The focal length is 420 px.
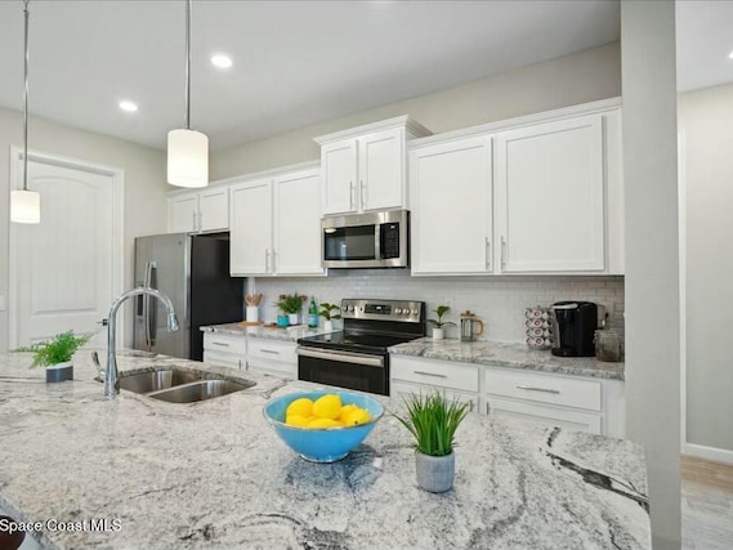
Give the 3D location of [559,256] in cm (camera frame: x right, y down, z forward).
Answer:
(105, -10, 233)

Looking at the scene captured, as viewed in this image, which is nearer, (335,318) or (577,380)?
(577,380)

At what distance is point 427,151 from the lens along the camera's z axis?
2772mm

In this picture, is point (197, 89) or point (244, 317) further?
point (244, 317)

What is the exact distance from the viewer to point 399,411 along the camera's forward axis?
1337 mm

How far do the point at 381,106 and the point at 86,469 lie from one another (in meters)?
3.12

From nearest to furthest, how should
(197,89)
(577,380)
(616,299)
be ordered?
(577,380)
(616,299)
(197,89)

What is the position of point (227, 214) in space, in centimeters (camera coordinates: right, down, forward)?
(-129, -56, 391)

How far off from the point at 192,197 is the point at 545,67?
3264mm

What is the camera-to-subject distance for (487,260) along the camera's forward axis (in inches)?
101

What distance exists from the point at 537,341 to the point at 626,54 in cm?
151

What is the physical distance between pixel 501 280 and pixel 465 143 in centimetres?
91

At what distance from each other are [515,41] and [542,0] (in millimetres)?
361

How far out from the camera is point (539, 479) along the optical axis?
2.89 feet

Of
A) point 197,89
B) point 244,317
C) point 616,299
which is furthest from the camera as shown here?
point 244,317

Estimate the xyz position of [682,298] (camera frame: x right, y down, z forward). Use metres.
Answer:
(2.29, 0.17, 3.15)

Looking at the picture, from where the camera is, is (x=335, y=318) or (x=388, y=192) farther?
(x=335, y=318)

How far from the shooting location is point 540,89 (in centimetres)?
275

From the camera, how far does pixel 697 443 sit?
311 centimetres

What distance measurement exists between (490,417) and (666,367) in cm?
107

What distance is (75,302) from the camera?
3.80 meters

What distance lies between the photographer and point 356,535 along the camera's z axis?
0.69 m

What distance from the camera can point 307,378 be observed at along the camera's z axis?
291cm
